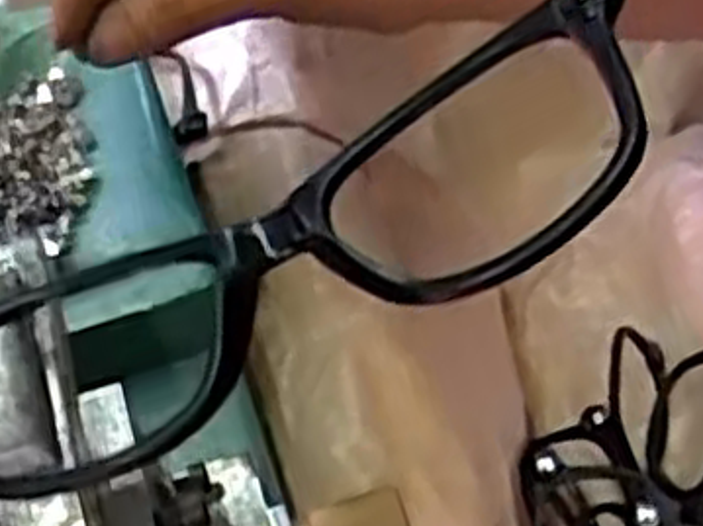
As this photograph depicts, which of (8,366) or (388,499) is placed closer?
(8,366)

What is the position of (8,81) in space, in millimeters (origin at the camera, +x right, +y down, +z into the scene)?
(-123, -65, 463)

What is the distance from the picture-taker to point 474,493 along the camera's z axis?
1.346 feet

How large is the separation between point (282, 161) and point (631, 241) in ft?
0.56

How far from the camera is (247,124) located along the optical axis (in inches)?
19.89

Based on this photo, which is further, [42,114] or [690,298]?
[690,298]

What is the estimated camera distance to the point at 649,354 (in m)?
0.55

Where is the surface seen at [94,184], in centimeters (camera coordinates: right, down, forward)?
(-8.5, -2.6, 43.0)

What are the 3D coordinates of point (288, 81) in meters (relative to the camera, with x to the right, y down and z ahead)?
(-0.024, -0.071, 0.508)

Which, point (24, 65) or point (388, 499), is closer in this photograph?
point (388, 499)

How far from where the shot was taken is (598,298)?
0.58 meters

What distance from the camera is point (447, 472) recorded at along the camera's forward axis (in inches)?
16.01

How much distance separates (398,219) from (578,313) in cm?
11.5

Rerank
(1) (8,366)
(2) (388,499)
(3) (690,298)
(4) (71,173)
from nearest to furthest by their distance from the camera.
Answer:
(1) (8,366) → (2) (388,499) → (4) (71,173) → (3) (690,298)

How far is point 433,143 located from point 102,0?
0.836 ft

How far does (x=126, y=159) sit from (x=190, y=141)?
3.23 inches

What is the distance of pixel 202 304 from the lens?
0.39 metres

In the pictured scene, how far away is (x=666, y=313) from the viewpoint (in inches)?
21.87

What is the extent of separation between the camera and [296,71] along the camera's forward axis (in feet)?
1.67

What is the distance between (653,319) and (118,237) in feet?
0.82

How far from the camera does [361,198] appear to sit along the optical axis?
1.640 feet

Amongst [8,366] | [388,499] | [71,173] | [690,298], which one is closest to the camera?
[8,366]

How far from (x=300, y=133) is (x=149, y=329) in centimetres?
14.1
